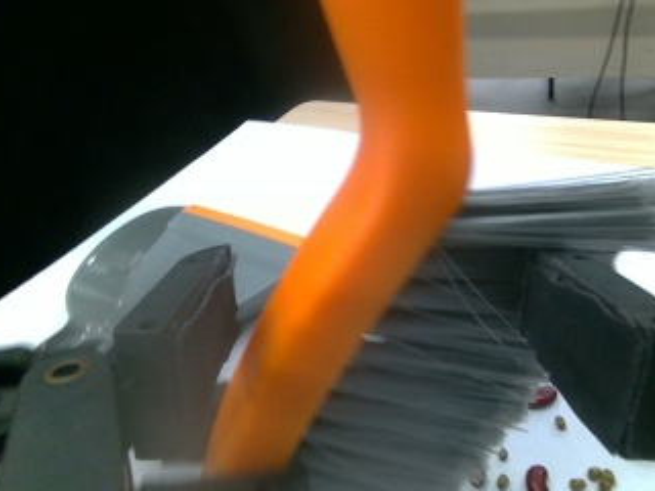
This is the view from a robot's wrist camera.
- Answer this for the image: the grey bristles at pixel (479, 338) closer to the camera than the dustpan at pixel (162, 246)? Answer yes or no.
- Yes
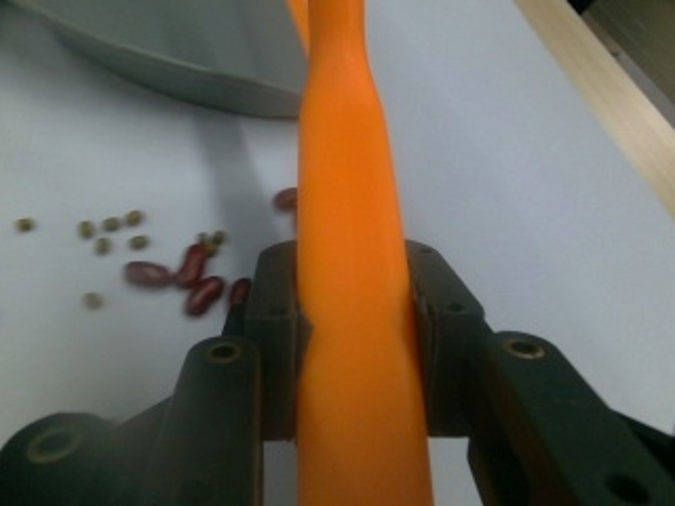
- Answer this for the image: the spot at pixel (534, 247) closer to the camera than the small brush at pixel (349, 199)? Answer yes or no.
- No
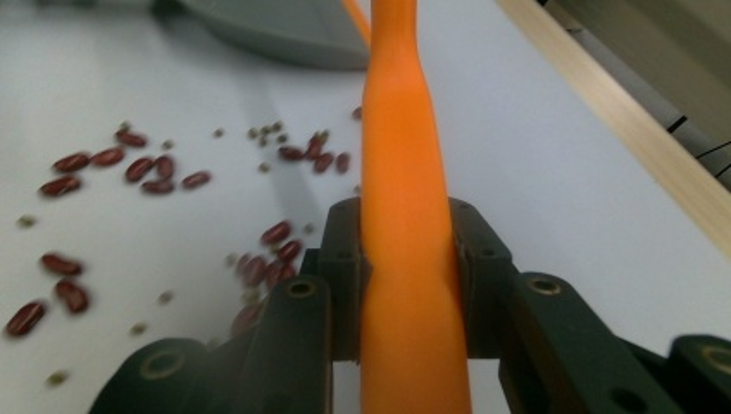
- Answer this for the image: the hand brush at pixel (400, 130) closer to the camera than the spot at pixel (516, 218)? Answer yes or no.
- Yes
